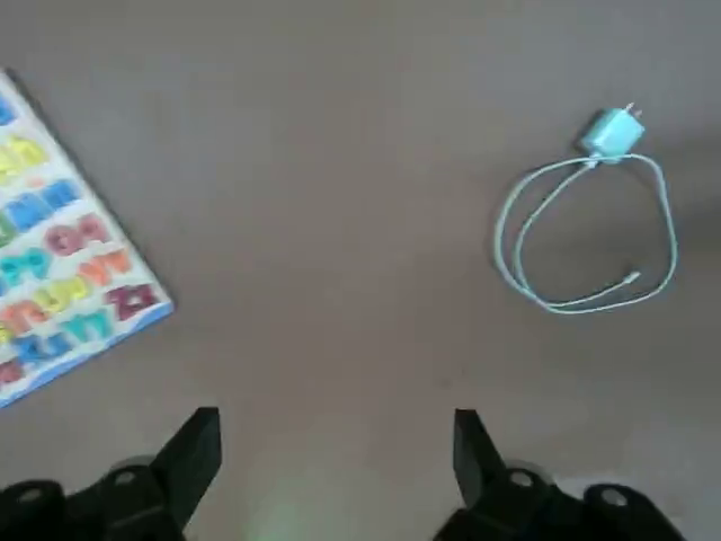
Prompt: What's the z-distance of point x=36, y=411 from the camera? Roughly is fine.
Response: ~545 millimetres

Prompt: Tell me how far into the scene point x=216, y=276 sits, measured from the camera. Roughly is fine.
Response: ~503 millimetres

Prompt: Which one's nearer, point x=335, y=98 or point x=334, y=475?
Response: point x=335, y=98

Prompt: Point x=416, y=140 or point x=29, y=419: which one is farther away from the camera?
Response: point x=29, y=419

